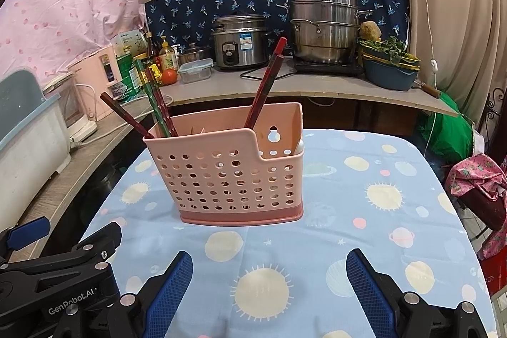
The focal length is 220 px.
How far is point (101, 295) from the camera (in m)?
0.08
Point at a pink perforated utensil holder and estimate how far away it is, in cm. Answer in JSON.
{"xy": [232, 177], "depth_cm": 25.3}
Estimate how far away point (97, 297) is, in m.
0.08
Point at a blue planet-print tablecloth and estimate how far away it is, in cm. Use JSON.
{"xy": [358, 205], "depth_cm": 31.4}
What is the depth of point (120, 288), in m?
0.24
